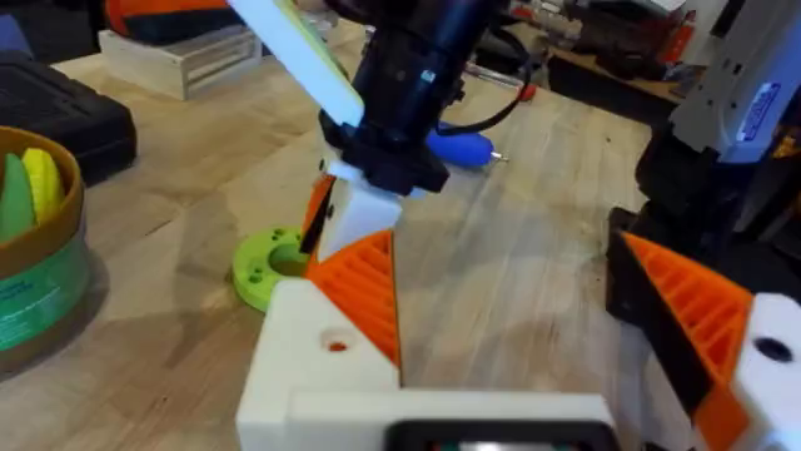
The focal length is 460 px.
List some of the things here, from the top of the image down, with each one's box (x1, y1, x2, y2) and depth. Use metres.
- wooden crate: [99, 25, 262, 100]; 0.541 m
- black plastic case: [0, 51, 136, 184]; 0.391 m
- brown round container: [0, 127, 85, 373]; 0.232 m
- blue handled screwdriver: [426, 129, 508, 168]; 0.557 m
- yellow plastic toy: [23, 148, 64, 224]; 0.269 m
- green plastic toy: [233, 228, 308, 312]; 0.356 m

